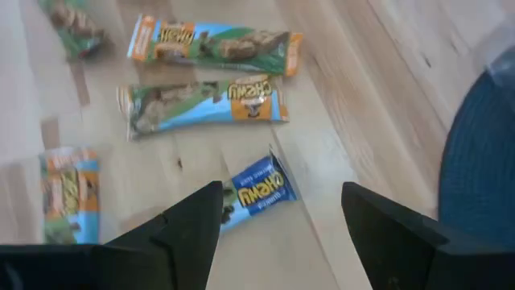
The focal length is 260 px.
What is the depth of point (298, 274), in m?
0.18
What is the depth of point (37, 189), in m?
0.20
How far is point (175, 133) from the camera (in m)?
0.21
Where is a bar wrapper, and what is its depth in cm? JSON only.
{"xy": [222, 45], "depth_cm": 20.5}
